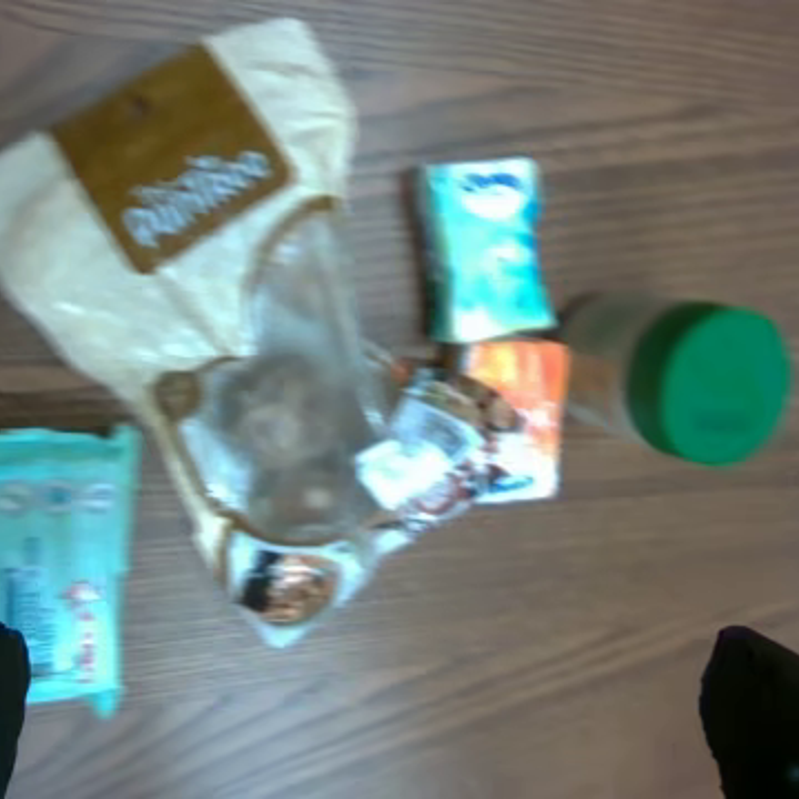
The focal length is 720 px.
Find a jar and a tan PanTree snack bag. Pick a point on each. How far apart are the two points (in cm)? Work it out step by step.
Jar: pixel (678, 385), depth ≈ 28.1 cm
Tan PanTree snack bag: pixel (145, 220), depth ≈ 25.7 cm
Difference in the image plane ≈ 20.9 cm
Depth difference = 28.1 − 25.7 = 2.4 cm
Distance = √(difference in the image plane² + depth difference²) = √(20.9² + 2.4²) = 21.0 cm
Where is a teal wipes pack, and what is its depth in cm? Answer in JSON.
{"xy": [27, 487], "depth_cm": 27.3}
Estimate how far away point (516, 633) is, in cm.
38.7
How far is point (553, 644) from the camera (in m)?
0.396
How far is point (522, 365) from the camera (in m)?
0.321
